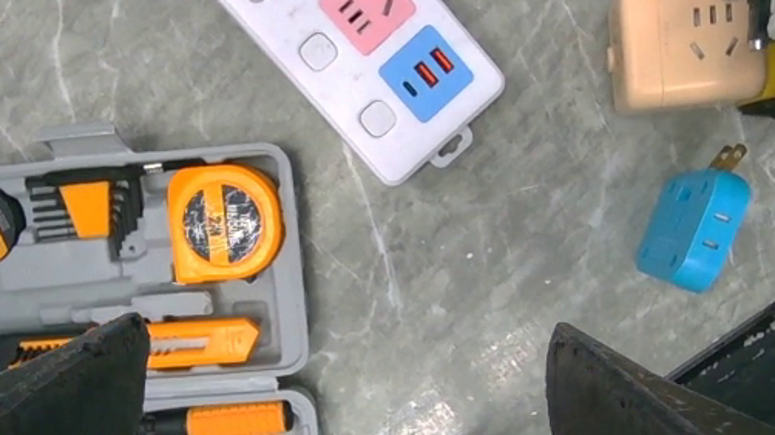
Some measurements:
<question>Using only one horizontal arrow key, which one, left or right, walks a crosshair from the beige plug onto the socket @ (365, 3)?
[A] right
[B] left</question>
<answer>[B] left</answer>
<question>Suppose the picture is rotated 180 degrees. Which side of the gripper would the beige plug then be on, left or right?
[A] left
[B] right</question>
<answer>[A] left</answer>
